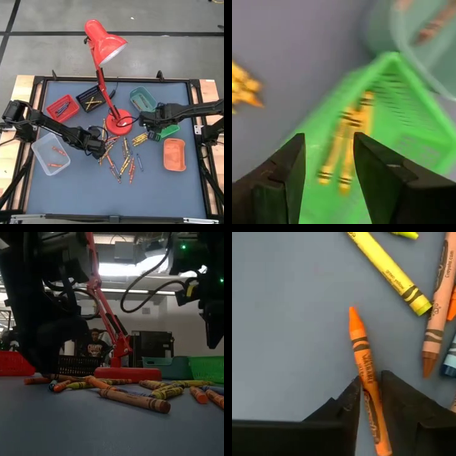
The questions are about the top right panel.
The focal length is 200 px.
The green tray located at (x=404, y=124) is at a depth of 0.213m.
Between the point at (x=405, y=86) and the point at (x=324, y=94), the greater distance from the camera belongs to the point at (x=324, y=94).
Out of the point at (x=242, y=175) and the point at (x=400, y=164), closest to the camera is the point at (x=400, y=164).
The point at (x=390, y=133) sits 0.220m from the camera.
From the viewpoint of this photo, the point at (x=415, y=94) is 0.159m away.
